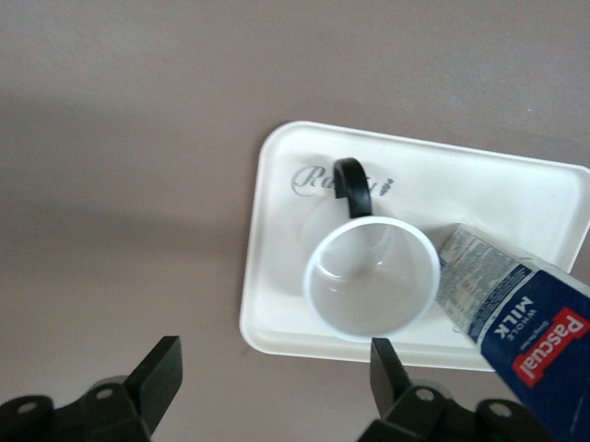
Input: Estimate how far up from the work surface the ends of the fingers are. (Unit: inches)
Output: 6.4
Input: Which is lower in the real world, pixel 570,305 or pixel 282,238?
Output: pixel 282,238
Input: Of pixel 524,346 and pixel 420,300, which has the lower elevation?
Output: pixel 420,300
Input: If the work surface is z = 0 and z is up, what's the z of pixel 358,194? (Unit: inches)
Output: 2.9
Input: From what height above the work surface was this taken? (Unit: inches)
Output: 11.8
